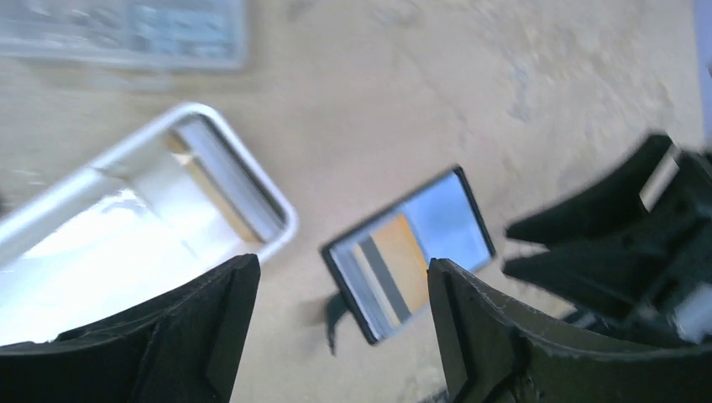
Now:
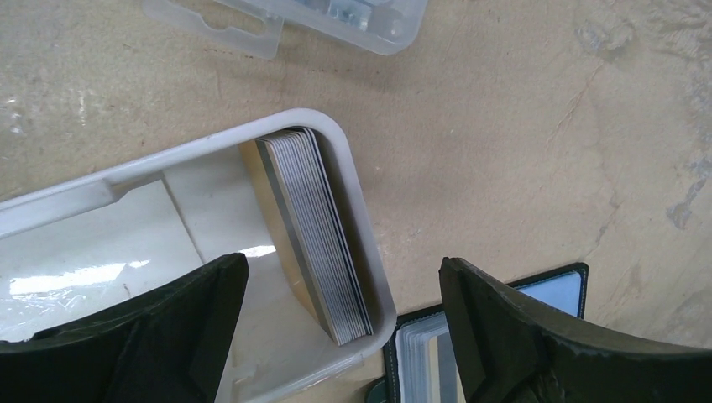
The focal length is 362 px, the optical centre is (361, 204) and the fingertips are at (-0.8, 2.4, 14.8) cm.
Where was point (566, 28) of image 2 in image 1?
[364, 17]
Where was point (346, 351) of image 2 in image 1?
[271, 242]
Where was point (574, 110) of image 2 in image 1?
[396, 64]
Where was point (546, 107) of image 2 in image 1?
[374, 68]
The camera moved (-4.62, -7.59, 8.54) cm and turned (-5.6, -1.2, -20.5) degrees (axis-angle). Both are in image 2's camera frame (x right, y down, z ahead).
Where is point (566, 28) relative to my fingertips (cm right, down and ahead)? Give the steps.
Same point in image 1: (364, 17)
Lens distortion: small
With the camera's turn undone = (364, 17) rotated by (5.6, 1.2, 20.5) degrees = (448, -15)
Shift in x = 448 - 566 = -118 px
Pixels from centre = 448 - 361 = 87 px
Depth = (focal length * move right - pixels from centre * move ahead) / shift = (362 * (-4.62) - 87 * 8.54) / (-118) = (-1672.44 - 742.98) / (-118) = -2415.42 / (-118) = 20.5 cm
Right of the camera: about 11.8 cm
Down from the camera: about -10.1 cm
Offset = (right, down, depth) - fingertips = (11.8, -10.1, 20.5) - (-0.8, 2.4, 14.8) = (12.6, -12.5, 5.7) cm
Is that point where the fingertips would close? no
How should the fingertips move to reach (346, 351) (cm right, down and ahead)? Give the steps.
Same point in image 1: (271, 242)
Lens distortion: small
With the camera's turn undone = (271, 242) rotated by (5.6, 1.2, 20.5) degrees = (278, 175)
Shift in y = 175 - 351 = -176 px
Pixels from centre = 175 - 204 = -29 px
Depth = (focal length * move down - pixels from centre * move ahead) / shift = (362 * (-7.59) - (-29) * 8.54) / (-176) = (-2747.58 - (-247.66)) / (-176) = -2499.92 / (-176) = 14.2 cm
Right of the camera = (x - centre x) * depth / focal length = (346 - 361) * 14.2 / 362 = -0.6 cm
Down from the camera = (y - centre y) * depth / focal length = (351 - 204) * 14.2 / 362 = 5.8 cm
Offset = (right, down, depth) - fingertips = (-0.6, 5.8, 14.2) - (-0.8, 2.4, 14.8) = (0.2, 3.4, -0.6) cm
Is that point where the fingertips would close? maybe
